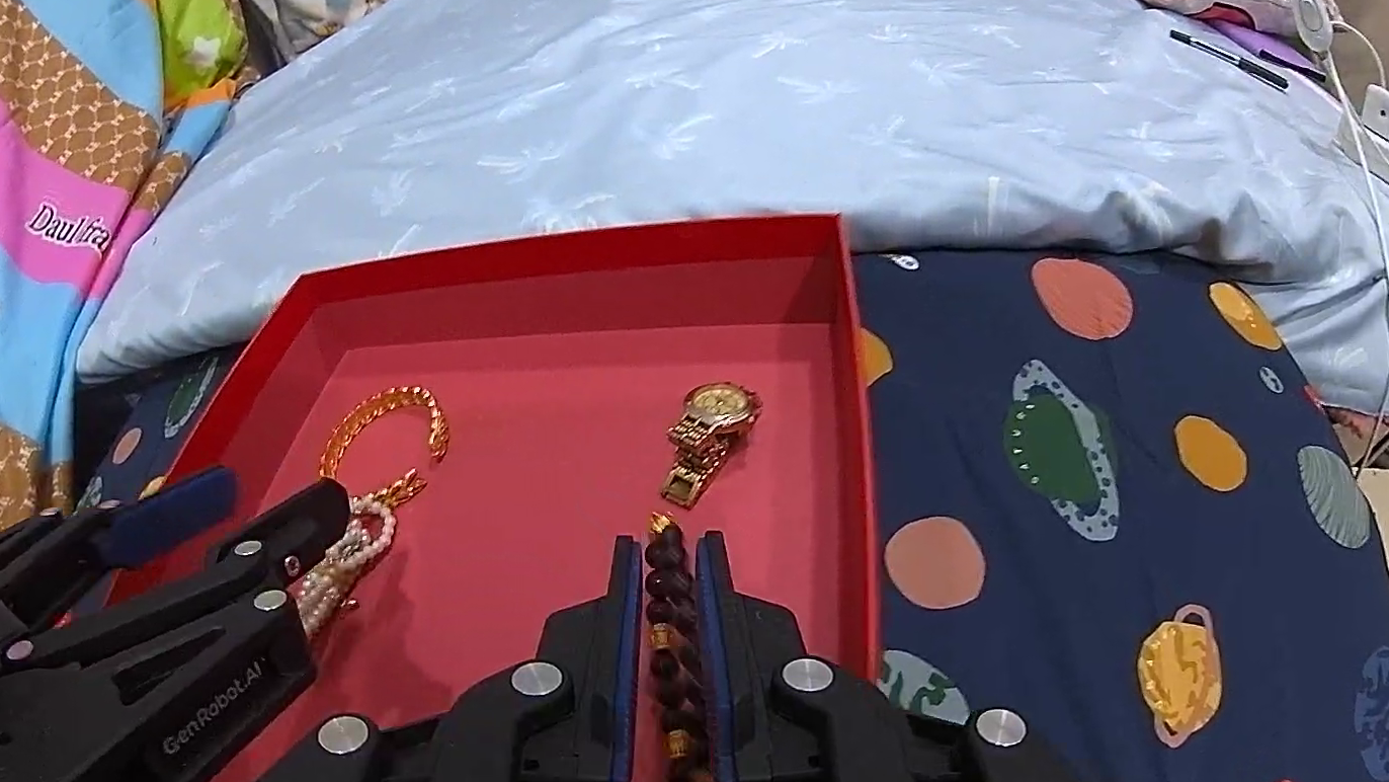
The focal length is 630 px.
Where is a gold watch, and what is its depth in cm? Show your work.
Position in the image: (708, 437)
Endpoints: (661, 490), (737, 386)
Apparent size = sqrt((737 - 661)^2 + (490 - 386)^2) = 129 px
Actual size ≈ 4.1 cm
Distance = focal length * actual size / apparent size = 630 * 4.1 / 129 = 20.0 cm
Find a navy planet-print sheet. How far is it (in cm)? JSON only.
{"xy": [1118, 513], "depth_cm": 15.9}
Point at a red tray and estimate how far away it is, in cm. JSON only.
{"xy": [561, 249], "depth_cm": 22.7}
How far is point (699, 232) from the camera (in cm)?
21.4
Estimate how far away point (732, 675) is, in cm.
7.8
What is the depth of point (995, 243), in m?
0.234
